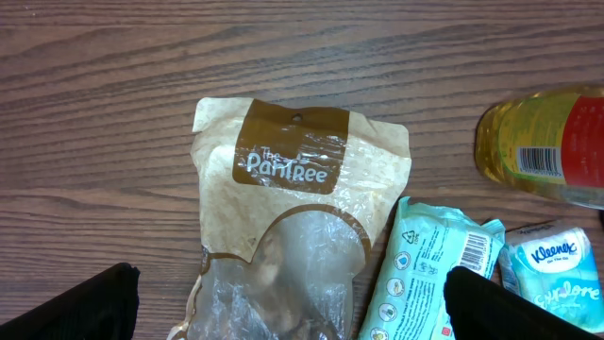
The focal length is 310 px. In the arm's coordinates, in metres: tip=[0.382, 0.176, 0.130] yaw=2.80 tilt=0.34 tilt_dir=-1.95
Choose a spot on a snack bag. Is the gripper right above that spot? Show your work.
Snack bag: pixel (302, 188)
Going straight down, the gripper lands at: (298, 205)
Error right in the picture: about 0.003 m
Error up in the picture: about 0.012 m
Picture right, in the arm's axes = (cos(yaw), sin(yaw)) = (cos(2.80), sin(2.80)) = (-0.942, 0.335)
Picture up, in the arm's axes = (-sin(yaw), cos(yaw)) = (-0.335, -0.942)
Move = error right * picture right + error up * picture up = 0.003 * (-0.942, 0.335) + 0.012 * (-0.335, -0.942) = (-0.007, -0.010) m
Target = tip + move = (0.382, 0.176) + (-0.007, -0.010) = (0.375, 0.166) m
Distance to move = sqrt((-0.007)^2 + (-0.010)^2) = 0.012 m
Lined up (within 0.02 m)? 0.012 < 0.02, so yes
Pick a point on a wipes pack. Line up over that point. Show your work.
Wipes pack: pixel (429, 265)
Going straight down, the gripper lands at: (298, 205)
Error right in the picture: about 0.092 m
Error up in the picture: about -0.043 m
Picture right, in the arm's axes = (cos(yaw), sin(yaw)) = (cos(2.80), sin(2.80)) = (-0.942, 0.335)
Picture up, in the arm's axes = (-sin(yaw), cos(yaw)) = (-0.335, -0.942)
Move = error right * picture right + error up * picture up = 0.092 * (-0.942, 0.335) + (-0.043) * (-0.335, -0.942) = (-0.072, 0.071) m
Target = tip + move = (0.382, 0.176) + (-0.072, 0.071) = (0.310, 0.247) m
Distance to move = sqrt((-0.072)^2 + 0.071^2) = 0.101 m
Lined up already (within 0.02 m)? 0.101 >= 0.02, so no
